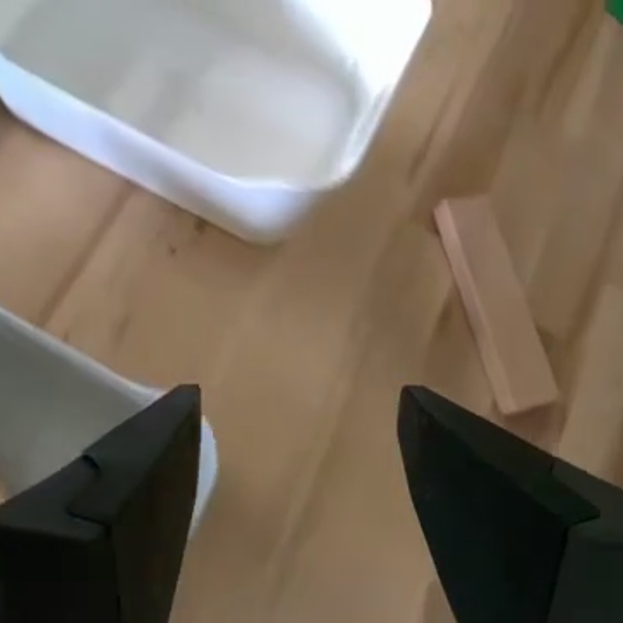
the tan plank near (518, 366) maximum length = 11.9 centimetres
the tan plank near (518, 366) distance from viewpoint = 29.3 centimetres
the tan plank near (518, 366) span across = 3.2 centimetres
